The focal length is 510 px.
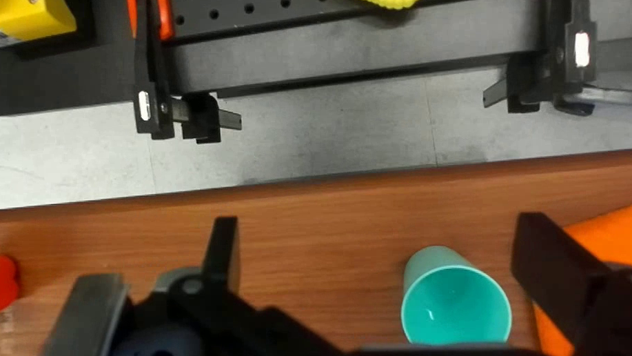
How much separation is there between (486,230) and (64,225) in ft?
0.927

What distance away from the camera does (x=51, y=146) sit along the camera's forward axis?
3.759 ft

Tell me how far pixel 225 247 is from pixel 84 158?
113.1cm

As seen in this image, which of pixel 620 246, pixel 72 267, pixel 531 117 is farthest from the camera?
pixel 531 117

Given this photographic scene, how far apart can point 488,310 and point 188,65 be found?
10.27 inches

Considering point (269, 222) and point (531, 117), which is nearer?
point (269, 222)

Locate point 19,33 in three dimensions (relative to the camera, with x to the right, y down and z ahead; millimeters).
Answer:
(-206, -100, 342)

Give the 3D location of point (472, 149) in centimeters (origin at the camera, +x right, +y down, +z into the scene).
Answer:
(31.2, -5.7, 103.1)

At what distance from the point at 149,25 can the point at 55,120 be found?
0.930 metres

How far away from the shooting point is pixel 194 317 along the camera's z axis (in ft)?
0.340

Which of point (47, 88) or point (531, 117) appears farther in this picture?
point (531, 117)

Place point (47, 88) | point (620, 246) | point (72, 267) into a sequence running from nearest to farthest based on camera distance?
point (620, 246), point (72, 267), point (47, 88)

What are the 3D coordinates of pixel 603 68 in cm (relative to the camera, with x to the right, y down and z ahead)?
(19.2, -7.3, 35.0)

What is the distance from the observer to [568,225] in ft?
1.066

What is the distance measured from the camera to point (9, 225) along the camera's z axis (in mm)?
345

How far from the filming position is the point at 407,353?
0.315 feet

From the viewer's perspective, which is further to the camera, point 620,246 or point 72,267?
point 72,267

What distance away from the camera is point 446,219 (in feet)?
1.077

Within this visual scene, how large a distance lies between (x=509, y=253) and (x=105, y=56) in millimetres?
319

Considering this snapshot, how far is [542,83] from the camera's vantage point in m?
0.381

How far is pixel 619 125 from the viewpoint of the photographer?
0.983m

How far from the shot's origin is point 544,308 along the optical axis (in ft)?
0.485

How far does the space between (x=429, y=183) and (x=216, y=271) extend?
0.228 m
